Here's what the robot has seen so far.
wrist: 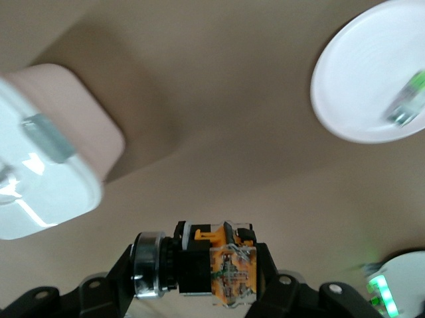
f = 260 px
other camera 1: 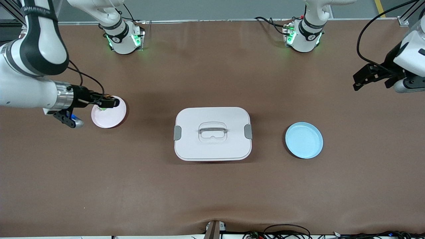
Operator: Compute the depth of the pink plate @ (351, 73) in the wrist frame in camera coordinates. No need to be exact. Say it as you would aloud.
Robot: Fourteen inches
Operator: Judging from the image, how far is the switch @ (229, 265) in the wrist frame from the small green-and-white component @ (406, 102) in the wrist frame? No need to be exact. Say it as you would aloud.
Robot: Thirteen inches
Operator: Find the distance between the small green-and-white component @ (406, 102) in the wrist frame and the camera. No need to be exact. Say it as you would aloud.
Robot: Thirteen inches
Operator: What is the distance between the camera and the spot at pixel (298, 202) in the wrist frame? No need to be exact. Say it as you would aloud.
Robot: Twenty inches
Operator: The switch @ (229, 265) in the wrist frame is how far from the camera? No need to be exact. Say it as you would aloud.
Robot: Five inches
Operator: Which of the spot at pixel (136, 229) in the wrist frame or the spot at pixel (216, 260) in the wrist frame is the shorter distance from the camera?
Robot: The spot at pixel (216, 260) in the wrist frame
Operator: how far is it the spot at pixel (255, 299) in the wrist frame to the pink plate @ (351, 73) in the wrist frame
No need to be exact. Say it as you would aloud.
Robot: Thirteen inches
